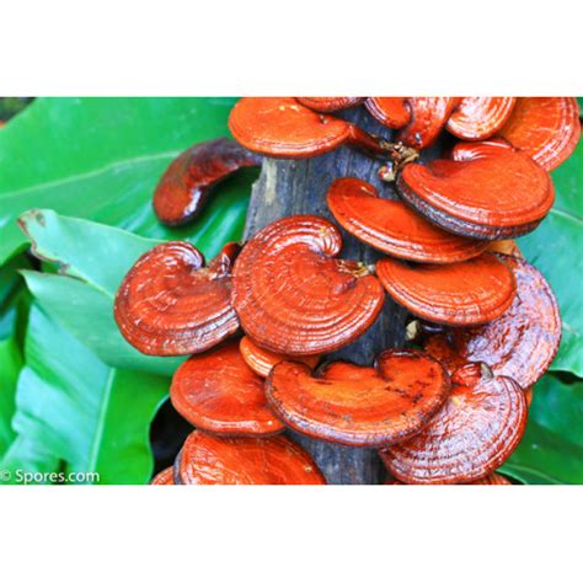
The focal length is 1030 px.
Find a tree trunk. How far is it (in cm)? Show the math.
Location: (311, 201)
Edge pixels: (345, 116), (363, 481)
Size in the image = sqrt((363 - 345)**2 + (481 - 116)**2) = 365 px
Actual size ~ 25.6 cm
Depth = focal length * actual size / size in the image = 1030 * 25.6 / 365 = 72.2 cm
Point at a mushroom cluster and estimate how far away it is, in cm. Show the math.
Location: (340, 300)
Edge pixels: (155, 477), (579, 130)
Size in the image = sqrt((579 - 155)**2 + (477 - 130)**2) = 548 px
Actual size ~ 35.2 cm
Depth = focal length * actual size / size in the image = 1030 * 35.2 / 548 = 66.2 cm
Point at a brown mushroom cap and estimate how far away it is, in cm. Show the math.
Location: (359, 399)
Edge pixels: (271, 404), (448, 389)
Size in the image = sqrt((448 - 271)**2 + (404 - 389)**2) = 178 px
Actual size ~ 10.7 cm
Depth = focal length * actual size / size in the image = 1030 * 10.7 / 178 = 61.9 cm
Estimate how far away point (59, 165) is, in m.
0.93
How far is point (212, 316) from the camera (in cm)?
67.2
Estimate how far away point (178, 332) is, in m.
0.68
